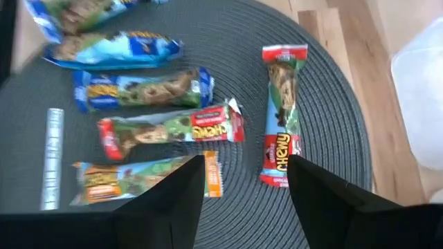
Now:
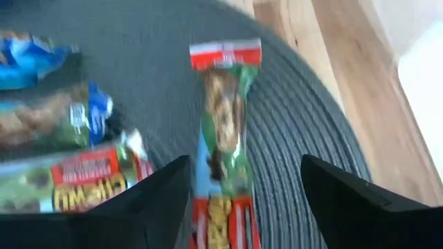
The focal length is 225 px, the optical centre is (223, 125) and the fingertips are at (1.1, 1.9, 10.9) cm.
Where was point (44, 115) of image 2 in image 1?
[178, 86]
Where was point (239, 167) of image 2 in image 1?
[294, 119]
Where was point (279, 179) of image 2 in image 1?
[312, 128]
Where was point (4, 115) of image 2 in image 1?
[156, 84]
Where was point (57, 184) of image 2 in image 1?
[193, 125]
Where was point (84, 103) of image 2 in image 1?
[198, 80]
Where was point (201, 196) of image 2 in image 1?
[271, 134]
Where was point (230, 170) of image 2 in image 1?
[289, 121]
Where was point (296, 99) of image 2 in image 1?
[324, 81]
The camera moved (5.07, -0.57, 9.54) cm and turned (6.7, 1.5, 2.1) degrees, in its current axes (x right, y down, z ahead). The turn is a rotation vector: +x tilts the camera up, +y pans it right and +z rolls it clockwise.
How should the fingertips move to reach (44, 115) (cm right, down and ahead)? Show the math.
In image 1: (178, 86)
Lens distortion: small
With the camera's turn undone = (178, 86) rotated by (-6.7, -1.5, -2.1) degrees = (172, 114)
Disparity in x = 172 - 44 = 128 px
Pixels from centre = 172 - 223 = -51 px
Depth = (focal length * move right - pixels from centre * move ahead) / disparity = (225 * 5.07 - (-51) * 9.54) / 128 = (1140.75 - (-486.54)) / 128 = 1627.29 / 128 = 12.7 cm
Right of the camera ≈ -10.3 cm
Down from the camera ≈ -0.5 cm
Offset = (right, down, depth) - fingertips = (-10.3, -0.5, 12.7) - (1.1, 1.9, 10.9) = (-11.4, -2.4, 1.8) cm
Between the fingers? no
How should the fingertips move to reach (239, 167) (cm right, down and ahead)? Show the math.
In image 1: (294, 119)
Lens distortion: small
With the camera's turn undone = (294, 119) rotated by (-6.7, -1.5, -2.1) degrees = (288, 143)
Disparity in x = 288 - 239 = 49 px
Pixels from centre = 288 - 223 = 65 px
Depth = (focal length * move right - pixels from centre * move ahead) / disparity = (225 * 5.07 - 65 * 9.54) / 49 = (1140.75 - 620.1) / 49 = 520.65 / 49 = 10.6 cm
Right of the camera = (x - centre x) * depth / focal length = (239 - 223) * 10.6 / 225 = 0.8 cm
Down from the camera = (y - centre y) * depth / focal length = (167 - 125) * 10.6 / 225 = 2.0 cm
Offset = (right, down, depth) - fingertips = (0.8, 2.0, 10.6) - (1.1, 1.9, 10.9) = (-0.3, 0.1, -0.3) cm
Between the fingers? yes
